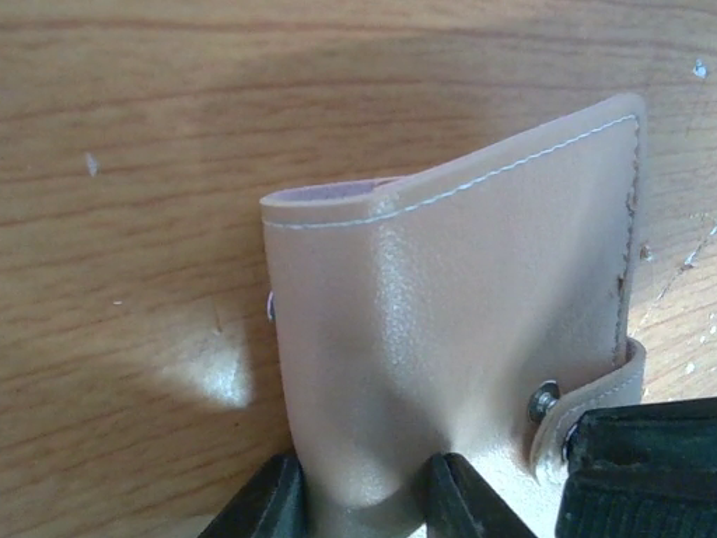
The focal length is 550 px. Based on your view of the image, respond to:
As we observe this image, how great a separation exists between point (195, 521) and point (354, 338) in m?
0.044

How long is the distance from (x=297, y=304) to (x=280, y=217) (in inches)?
0.46

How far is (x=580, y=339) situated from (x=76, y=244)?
9.0 centimetres

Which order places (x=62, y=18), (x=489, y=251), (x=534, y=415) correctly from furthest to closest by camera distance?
1. (x=534, y=415)
2. (x=489, y=251)
3. (x=62, y=18)

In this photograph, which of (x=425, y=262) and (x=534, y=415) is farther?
(x=534, y=415)

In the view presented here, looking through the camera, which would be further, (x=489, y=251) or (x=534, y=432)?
(x=534, y=432)

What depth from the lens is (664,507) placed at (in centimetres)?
7.5

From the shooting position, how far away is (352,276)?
0.069 m

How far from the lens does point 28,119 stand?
6.3 centimetres

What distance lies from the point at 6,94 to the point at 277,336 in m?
0.046

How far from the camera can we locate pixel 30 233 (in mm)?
66

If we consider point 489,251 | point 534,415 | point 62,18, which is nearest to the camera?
point 62,18

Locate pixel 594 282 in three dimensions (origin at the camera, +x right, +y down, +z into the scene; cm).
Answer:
(4.5, 0.3, 10.5)

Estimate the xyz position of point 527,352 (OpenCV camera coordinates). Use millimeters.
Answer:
(30, 15, 99)

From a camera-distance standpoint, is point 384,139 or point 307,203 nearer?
point 307,203

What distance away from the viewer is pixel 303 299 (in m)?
0.072

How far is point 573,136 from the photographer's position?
9.3 centimetres

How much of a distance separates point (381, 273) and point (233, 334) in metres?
0.028

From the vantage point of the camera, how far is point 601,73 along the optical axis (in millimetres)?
117

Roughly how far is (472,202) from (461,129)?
0.027m

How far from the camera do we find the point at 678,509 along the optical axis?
2.90 inches

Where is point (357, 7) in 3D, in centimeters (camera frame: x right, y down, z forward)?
(0.0, -3.9, 8.3)

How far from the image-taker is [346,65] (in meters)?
0.084
